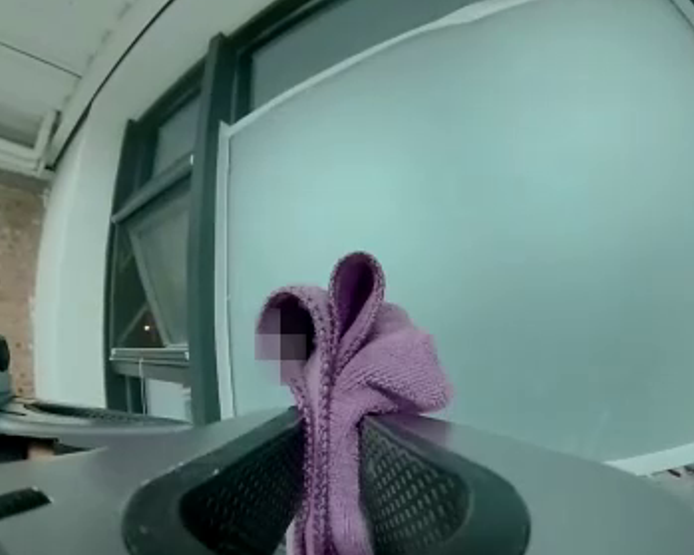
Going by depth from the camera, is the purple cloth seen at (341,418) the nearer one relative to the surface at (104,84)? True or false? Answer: True
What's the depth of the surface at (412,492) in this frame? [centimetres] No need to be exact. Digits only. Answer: 7
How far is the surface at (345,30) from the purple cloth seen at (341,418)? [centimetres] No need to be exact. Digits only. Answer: 138
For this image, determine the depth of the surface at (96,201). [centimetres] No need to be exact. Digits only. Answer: 139
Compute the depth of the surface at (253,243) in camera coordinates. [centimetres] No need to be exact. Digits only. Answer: 99
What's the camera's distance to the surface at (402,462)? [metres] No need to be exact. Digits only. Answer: 0.08
